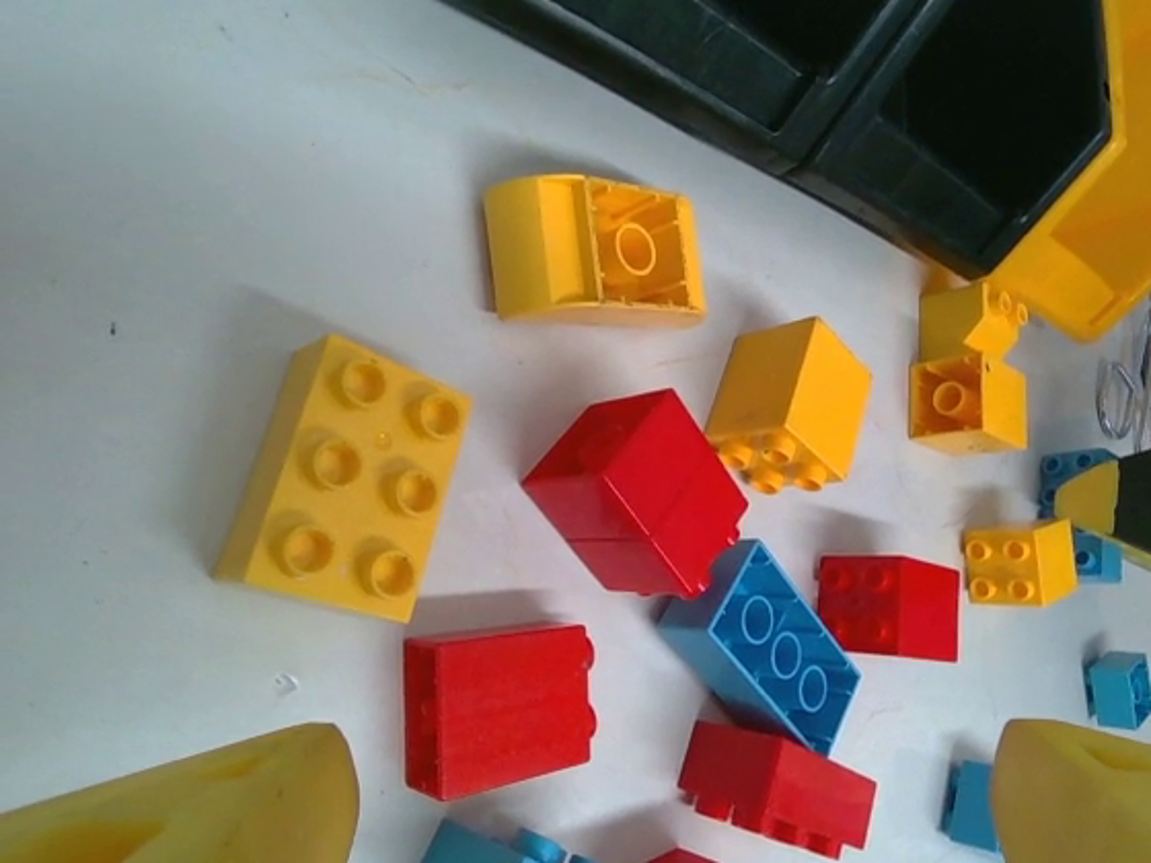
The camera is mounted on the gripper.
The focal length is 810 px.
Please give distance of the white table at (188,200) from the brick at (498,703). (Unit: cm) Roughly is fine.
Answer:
Measured in 3D, the distance from the white table at (188,200) to the brick at (498,703) is 12 cm.
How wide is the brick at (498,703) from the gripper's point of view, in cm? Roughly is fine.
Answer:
For the brick at (498,703), the width is 4 cm.
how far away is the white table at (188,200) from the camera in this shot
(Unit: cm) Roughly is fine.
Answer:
The white table at (188,200) has a depth from the camera of 15 cm.
